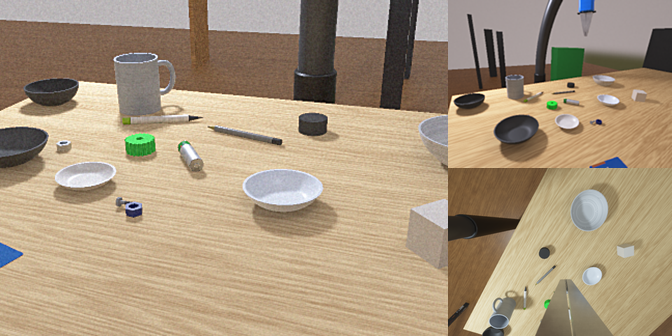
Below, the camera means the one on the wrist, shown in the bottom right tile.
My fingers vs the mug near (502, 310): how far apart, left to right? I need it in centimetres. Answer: Just about 24.8 centimetres to the left.
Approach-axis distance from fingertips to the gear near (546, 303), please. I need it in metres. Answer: 0.275 metres ahead.
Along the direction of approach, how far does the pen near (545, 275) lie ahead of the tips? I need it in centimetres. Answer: 28.5 centimetres more.
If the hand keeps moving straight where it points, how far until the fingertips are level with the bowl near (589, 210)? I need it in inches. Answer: Something like 12.1 inches.
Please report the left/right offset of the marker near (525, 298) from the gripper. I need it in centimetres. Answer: About 17.6 centimetres to the left.
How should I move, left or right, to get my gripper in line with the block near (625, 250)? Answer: The answer is right.
